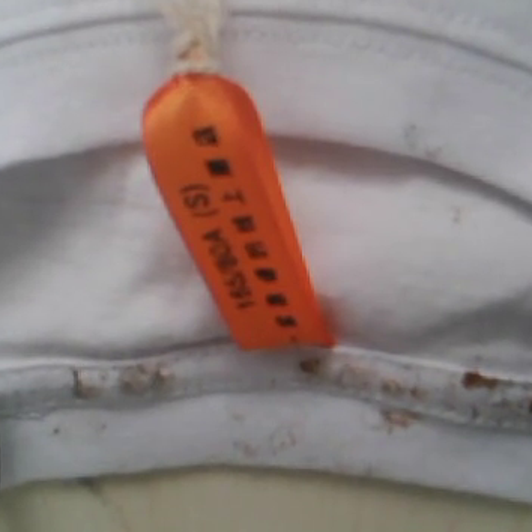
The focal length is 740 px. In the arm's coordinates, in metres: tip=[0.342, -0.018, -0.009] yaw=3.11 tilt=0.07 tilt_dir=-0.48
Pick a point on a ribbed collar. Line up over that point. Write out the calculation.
Ribbed collar: at (293, 414)
Spot straight below the gripper: (287, 392)
Error right in the image ≈ 0.001 m
Error up in the image ≈ -0.005 m
Image right, in the arm's axes = (cos(yaw), sin(yaw)) = (cos(3.11), sin(3.11)) = (-1.000, 0.032)
Image up, in the arm's axes = (-sin(yaw), cos(yaw)) = (-0.032, -1.000)
Move = error right × image right + error up × image up = 0.001 × (-1.000, 0.032) + (-0.005) × (-0.032, -1.000) = (-0.001, 0.005) m
Target = tip + move = (0.342, -0.018) + (-0.001, 0.005) = (0.341, -0.013) m
Length of the move = √((-0.001)² + 0.005²) = 0.005 m
Lined up before the move (within 0.02 m)? 0.005 < 0.02, so yes
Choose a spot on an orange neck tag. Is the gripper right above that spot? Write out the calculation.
Orange neck tag: at (235, 217)
Spot straight below the gripper: (287, 392)
Error right in the image ≈ -0.006 m
Error up in the image ≈ 0.037 m
Image right, in the arm's axes = (cos(yaw), sin(yaw)) = (cos(3.11), sin(3.11)) = (-1.000, 0.032)
Image up, in the arm's axes = (-sin(yaw), cos(yaw)) = (-0.032, -1.000)
Move = error right × image right + error up × image up = -0.006 × (-1.000, 0.032) + 0.037 × (-0.032, -1.000) = (0.005, -0.037) m
Target = tip + move = (0.342, -0.018) + (0.005, -0.037) = (0.347, -0.055) m
Length of the move = √(0.005² + (-0.037)²) = 0.037 m
Lined up (within 0.02 m)? 0.037 ≥ 0.02, so no
